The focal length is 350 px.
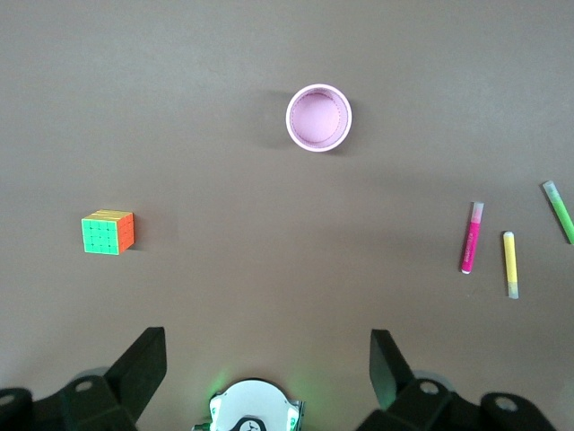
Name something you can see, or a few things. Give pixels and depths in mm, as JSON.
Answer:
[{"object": "pink cup", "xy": [317, 118], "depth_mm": 558}]

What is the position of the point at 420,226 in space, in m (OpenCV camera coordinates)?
(0.231, 0.013, 0.614)

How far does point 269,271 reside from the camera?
25.41 inches

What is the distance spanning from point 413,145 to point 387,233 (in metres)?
0.157

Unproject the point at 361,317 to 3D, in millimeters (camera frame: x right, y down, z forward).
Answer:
(139, 189, 668)

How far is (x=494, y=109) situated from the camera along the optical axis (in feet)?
1.817

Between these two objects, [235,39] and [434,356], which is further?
[434,356]

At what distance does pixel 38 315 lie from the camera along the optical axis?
2.245ft

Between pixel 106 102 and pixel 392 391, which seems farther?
pixel 106 102

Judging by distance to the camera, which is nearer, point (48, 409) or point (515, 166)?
point (48, 409)

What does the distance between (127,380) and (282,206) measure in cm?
50.1

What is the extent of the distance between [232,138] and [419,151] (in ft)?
1.020

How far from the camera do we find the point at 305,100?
0.542 meters

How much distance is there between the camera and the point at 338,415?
0.737 metres

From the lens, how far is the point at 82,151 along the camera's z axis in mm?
590

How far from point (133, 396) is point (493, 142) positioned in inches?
24.58

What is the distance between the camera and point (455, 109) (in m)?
0.556

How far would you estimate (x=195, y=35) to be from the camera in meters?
0.535
